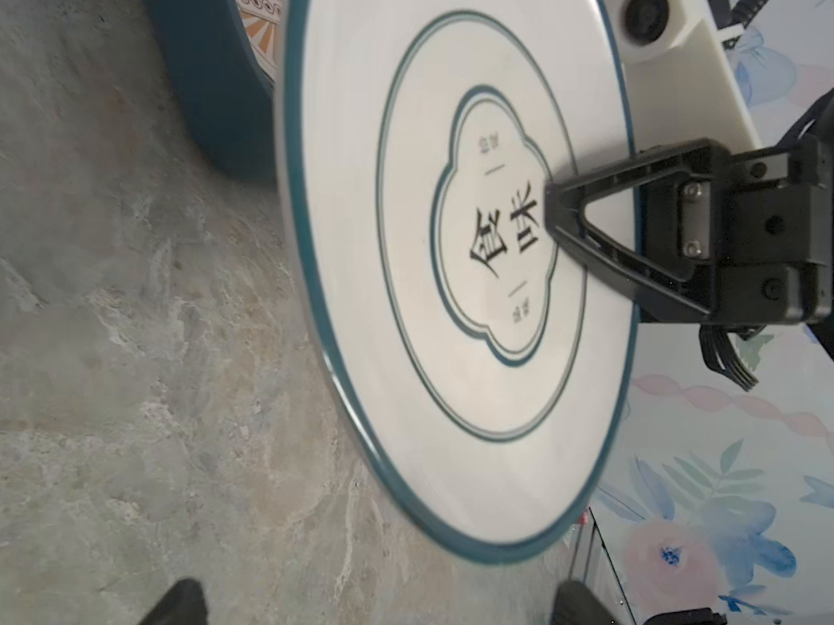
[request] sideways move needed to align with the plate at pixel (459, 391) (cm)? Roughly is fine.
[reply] 2 cm to the right.
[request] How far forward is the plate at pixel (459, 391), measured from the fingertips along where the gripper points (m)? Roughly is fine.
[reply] 0.06 m.
